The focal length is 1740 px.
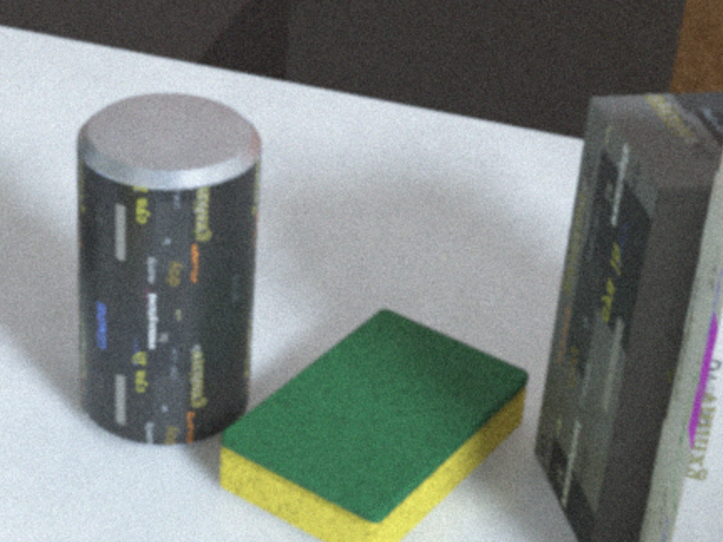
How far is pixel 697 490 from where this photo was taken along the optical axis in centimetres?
54.1

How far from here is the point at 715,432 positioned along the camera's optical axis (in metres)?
0.53

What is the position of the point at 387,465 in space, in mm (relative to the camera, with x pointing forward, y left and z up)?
(621, -9, -70)

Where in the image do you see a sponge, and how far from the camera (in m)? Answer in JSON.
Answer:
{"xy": [374, 434], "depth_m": 0.636}

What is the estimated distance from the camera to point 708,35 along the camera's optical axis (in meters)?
2.34

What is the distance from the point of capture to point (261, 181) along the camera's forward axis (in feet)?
2.73

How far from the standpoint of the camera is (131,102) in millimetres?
633

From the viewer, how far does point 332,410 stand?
0.65m

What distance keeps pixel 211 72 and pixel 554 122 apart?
161.9cm

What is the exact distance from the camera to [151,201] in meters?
0.60

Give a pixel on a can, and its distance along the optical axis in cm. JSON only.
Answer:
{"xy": [166, 266], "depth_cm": 61.1}

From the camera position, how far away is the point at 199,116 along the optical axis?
0.63 meters

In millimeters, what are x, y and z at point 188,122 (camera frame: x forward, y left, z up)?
(624, 62, 53)
